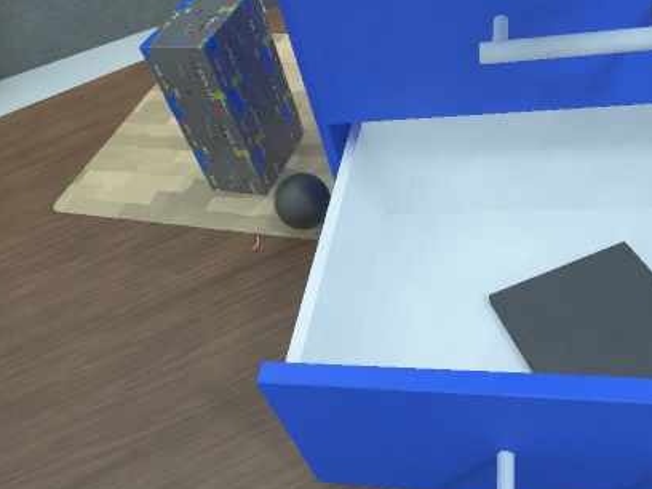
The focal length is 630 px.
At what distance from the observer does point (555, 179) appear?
476 millimetres

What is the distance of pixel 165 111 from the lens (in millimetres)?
765

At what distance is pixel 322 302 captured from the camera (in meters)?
0.38

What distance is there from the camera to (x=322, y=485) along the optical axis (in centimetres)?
41.2

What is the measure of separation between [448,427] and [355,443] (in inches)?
2.35

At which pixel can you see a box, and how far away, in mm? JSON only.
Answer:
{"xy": [227, 88], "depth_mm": 534}

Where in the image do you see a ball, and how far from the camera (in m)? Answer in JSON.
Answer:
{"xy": [302, 200], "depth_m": 0.534}

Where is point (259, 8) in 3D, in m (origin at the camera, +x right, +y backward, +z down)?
(-0.059, -0.562, -0.209)

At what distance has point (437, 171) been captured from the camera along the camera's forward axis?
0.49 meters

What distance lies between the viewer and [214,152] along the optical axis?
1.945 ft

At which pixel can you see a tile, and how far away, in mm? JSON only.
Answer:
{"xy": [606, 322], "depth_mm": 413}

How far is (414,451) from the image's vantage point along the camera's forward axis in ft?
1.12

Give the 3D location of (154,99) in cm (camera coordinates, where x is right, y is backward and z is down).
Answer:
(-21.2, -78.9, -17.9)

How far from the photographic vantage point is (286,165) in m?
0.64

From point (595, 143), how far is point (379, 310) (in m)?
0.20
